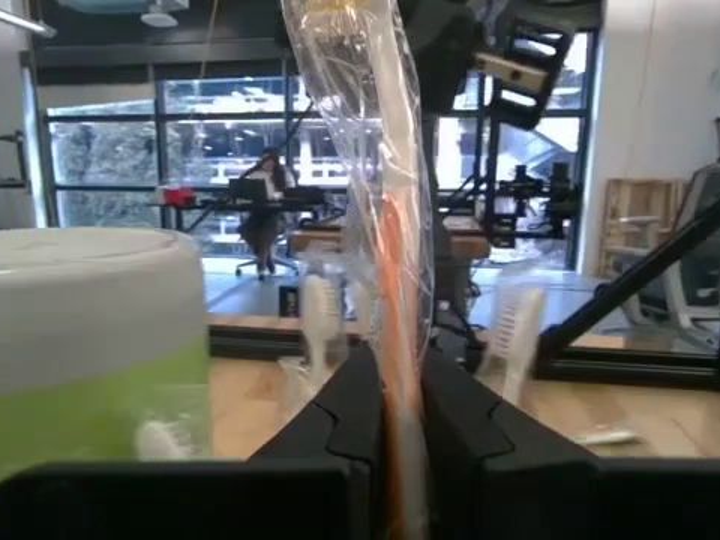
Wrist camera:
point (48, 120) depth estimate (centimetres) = 477.2
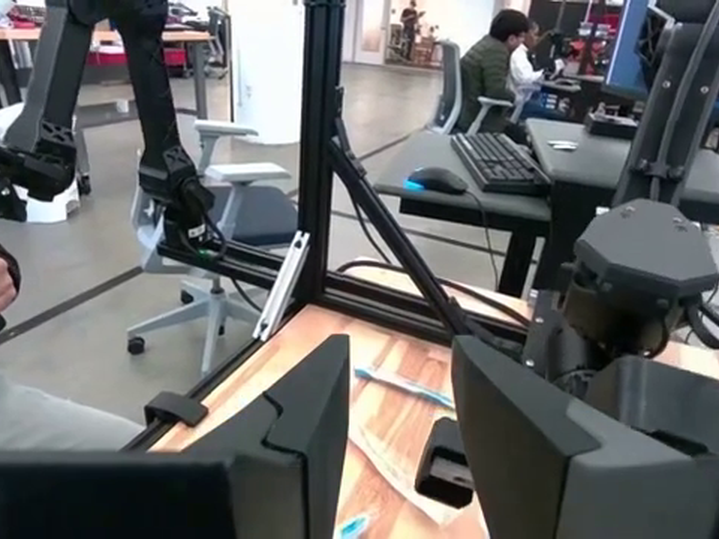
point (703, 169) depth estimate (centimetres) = 99.3
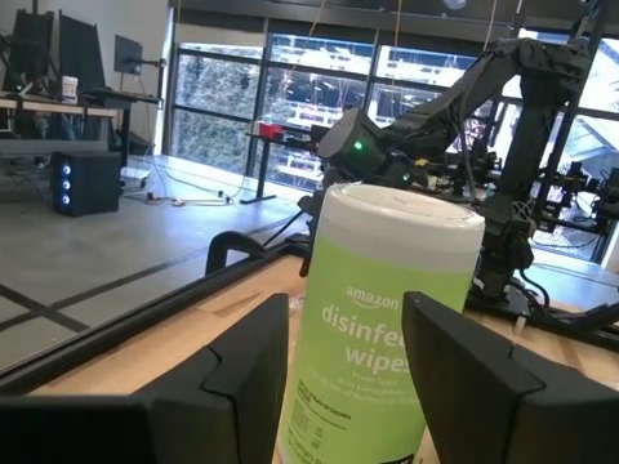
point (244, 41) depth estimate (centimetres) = 522.0
